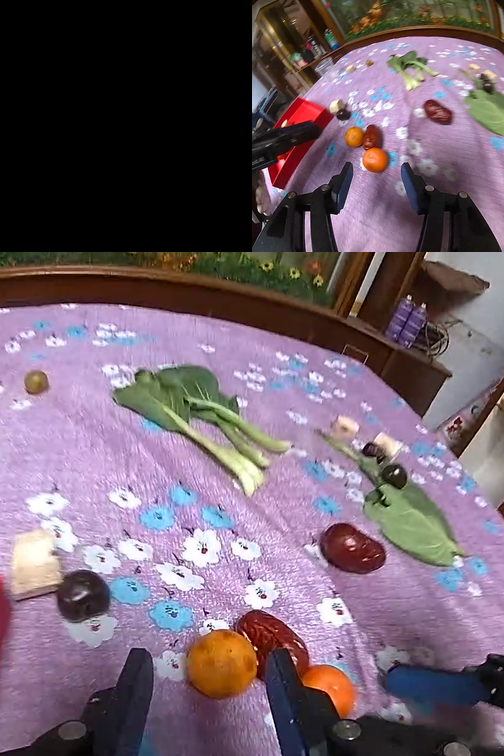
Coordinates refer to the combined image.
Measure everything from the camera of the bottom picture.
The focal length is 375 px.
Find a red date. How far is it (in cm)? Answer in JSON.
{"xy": [271, 635], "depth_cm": 18.7}
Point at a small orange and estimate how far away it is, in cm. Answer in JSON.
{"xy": [221, 664], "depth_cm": 16.3}
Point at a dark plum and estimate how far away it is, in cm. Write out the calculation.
Pixel: (81, 595)
Edge pixels: (75, 570), (89, 619)
Apparent size = √((89 − 75)² + (619 − 570)²) = 51 px
Real size ≈ 2.6 cm
Distance = focal length × real size ÷ apparent size = 375 × 2.6 ÷ 51 = 19.1 cm
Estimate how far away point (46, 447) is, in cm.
26.0
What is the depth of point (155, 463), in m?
0.274
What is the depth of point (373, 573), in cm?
26.5
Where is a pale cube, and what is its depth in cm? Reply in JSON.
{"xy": [34, 565], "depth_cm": 16.7}
